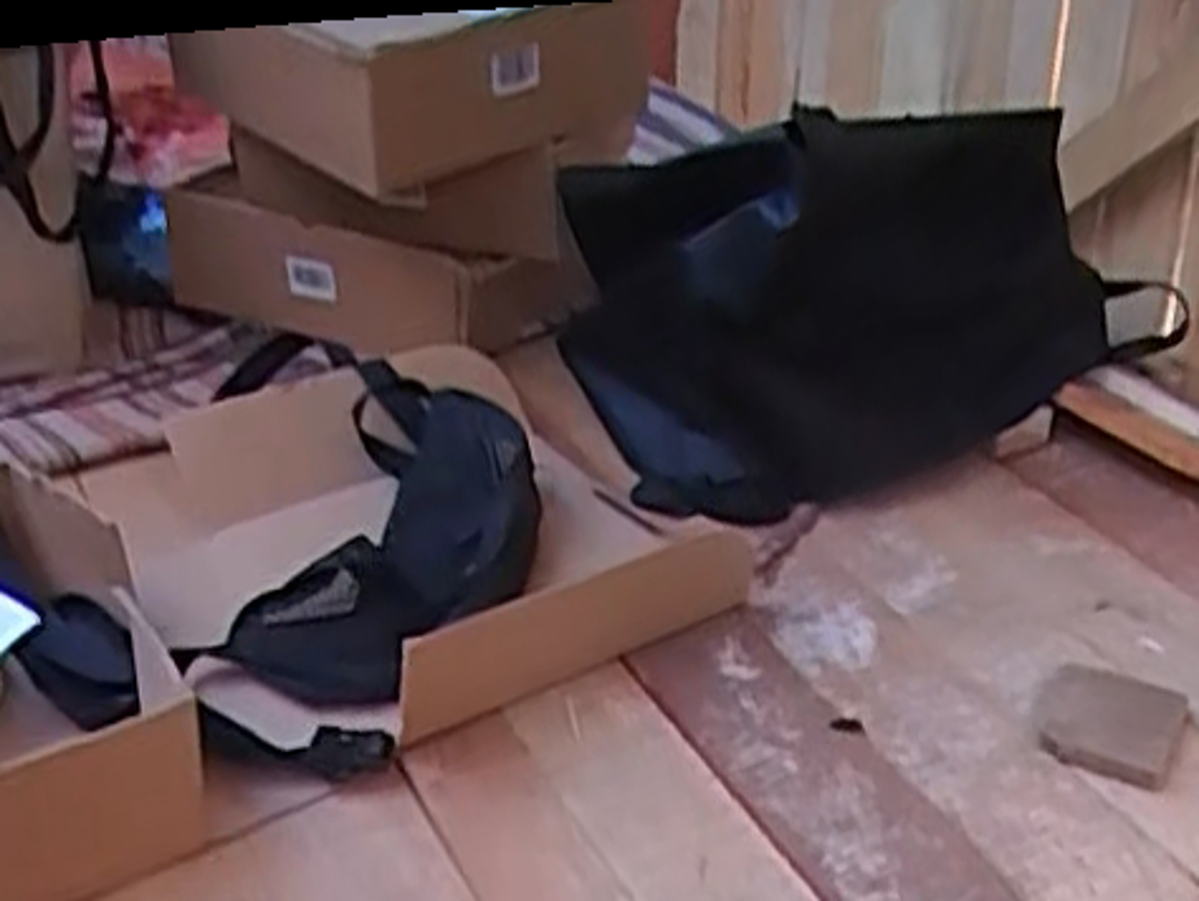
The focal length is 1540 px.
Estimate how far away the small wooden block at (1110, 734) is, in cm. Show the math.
Edge pixels: (1036, 698), (1180, 745)
Real size ~ 8.6 cm
Size in the image = sqrt((1180 - 1036)**2 + (745 - 698)**2) = 151 px
Depth = focal length * real size / size in the image = 1540 * 8.6 / 151 = 87.7 cm
